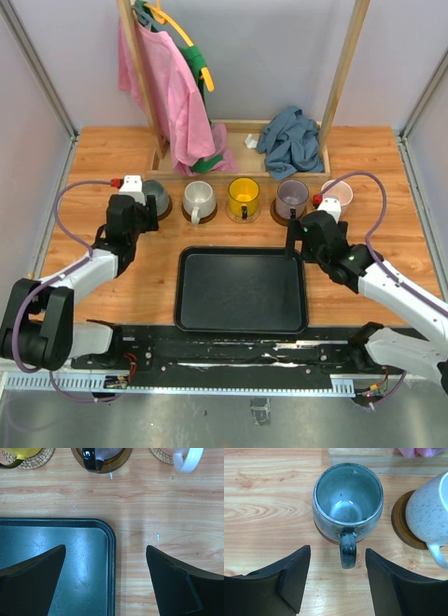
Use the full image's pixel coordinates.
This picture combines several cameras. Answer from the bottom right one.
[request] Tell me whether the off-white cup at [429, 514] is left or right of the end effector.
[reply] Right.
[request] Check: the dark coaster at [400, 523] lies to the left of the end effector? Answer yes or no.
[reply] No.
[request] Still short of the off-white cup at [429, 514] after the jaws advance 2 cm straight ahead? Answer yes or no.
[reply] Yes.
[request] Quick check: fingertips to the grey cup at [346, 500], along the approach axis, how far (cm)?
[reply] 11.0 cm.
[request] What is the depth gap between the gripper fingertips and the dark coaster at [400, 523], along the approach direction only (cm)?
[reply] 8.3 cm.
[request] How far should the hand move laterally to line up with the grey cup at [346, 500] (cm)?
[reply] Right by 1.3 cm.
